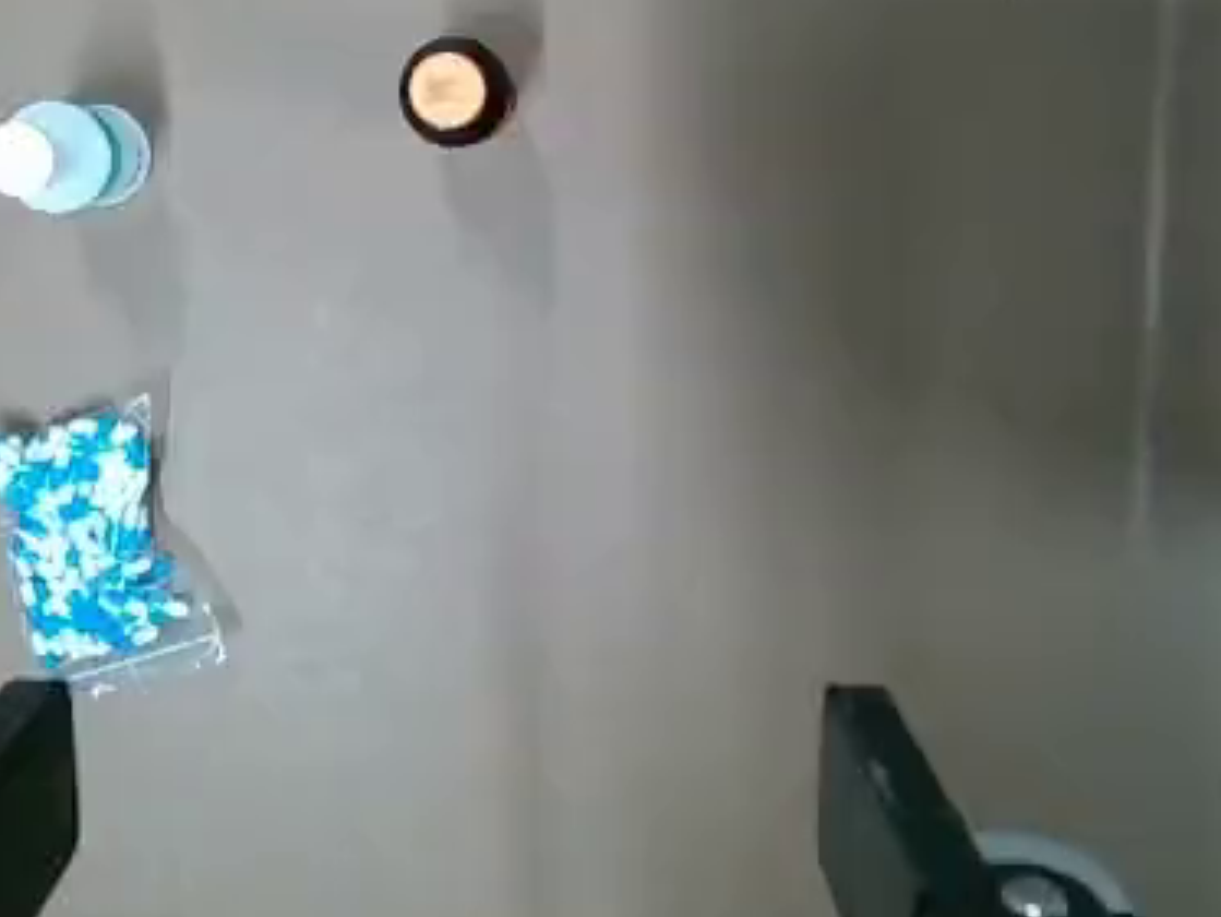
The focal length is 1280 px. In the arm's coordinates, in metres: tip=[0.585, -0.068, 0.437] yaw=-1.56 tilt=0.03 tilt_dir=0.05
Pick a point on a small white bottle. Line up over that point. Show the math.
Small white bottle: pixel (63, 158)
Where the gripper would land: (522, 308)
Gap right in the picture ≈ -0.181 m
Gap up in the picture ≈ 0.070 m
Picture right, in the arm's axes = (cos(yaw), sin(yaw)) = (cos(-1.56), sin(-1.56)) = (0.011, -1.000)
Picture up, in the arm's axes = (-sin(yaw), cos(yaw)) = (1.000, 0.011)
Move = gap right · picture right + gap up · picture up = -0.181 · (0.011, -1.000) + 0.070 · (1.000, 0.011) = (0.068, 0.182) m
Target = tip + move = (0.585, -0.068) + (0.068, 0.182) = (0.653, 0.114) m
Length of the move = √(0.068² + 0.182²) = 0.194 m
Lined up before the move (within 0.02 m)? 0.194 ≥ 0.02, so no
